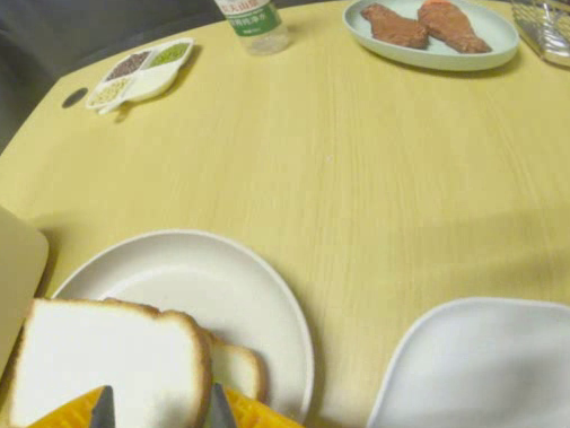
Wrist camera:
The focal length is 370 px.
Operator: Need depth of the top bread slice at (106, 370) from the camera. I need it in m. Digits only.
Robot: 0.160
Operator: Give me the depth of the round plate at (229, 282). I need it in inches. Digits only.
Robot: 9.1
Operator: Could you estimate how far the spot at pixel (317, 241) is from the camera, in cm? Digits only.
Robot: 25.2
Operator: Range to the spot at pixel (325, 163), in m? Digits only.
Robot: 0.293
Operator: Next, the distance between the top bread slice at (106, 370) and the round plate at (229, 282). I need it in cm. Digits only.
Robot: 10.0
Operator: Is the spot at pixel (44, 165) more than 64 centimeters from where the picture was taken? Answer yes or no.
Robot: No
